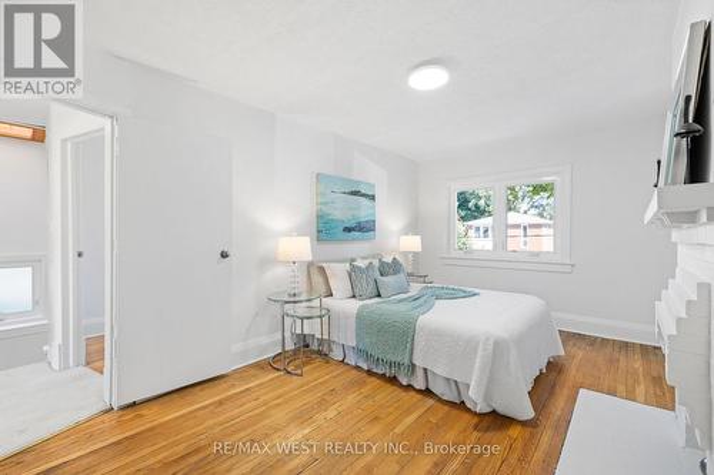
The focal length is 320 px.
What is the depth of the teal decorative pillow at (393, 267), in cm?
380.5
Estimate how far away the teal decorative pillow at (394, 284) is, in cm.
347.1
